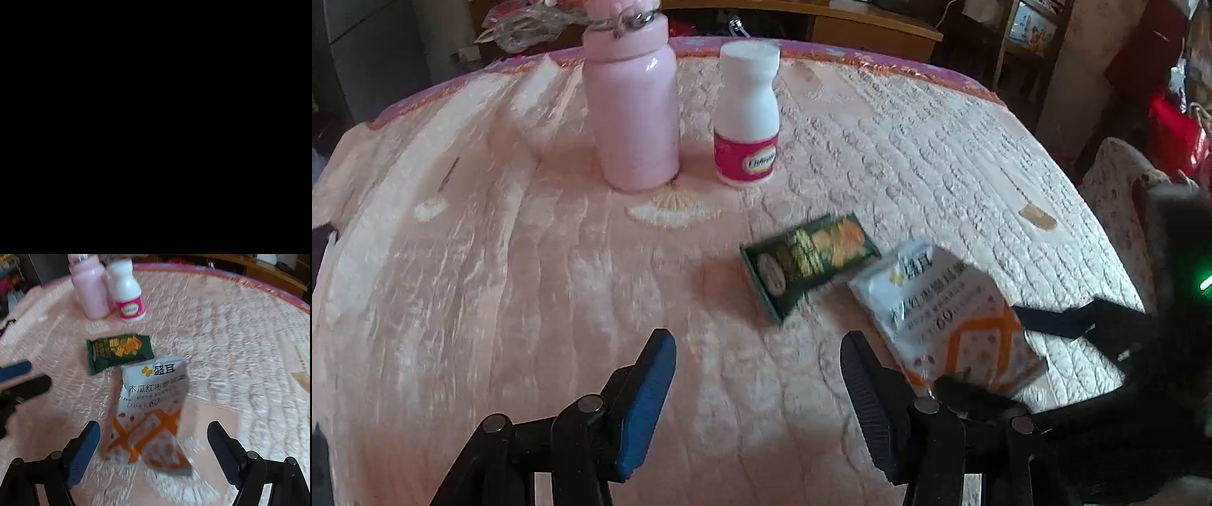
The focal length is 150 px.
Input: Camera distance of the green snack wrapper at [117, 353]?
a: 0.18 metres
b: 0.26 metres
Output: a
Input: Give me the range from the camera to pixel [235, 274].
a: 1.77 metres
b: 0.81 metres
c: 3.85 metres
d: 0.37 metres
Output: d
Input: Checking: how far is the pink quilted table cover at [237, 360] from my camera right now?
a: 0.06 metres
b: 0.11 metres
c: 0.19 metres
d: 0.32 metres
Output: c
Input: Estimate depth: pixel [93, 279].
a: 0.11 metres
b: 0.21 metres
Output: b
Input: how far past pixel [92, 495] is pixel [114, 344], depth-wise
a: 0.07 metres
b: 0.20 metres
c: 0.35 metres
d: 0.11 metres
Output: a
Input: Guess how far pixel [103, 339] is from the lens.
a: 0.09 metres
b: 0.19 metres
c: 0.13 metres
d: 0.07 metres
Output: b
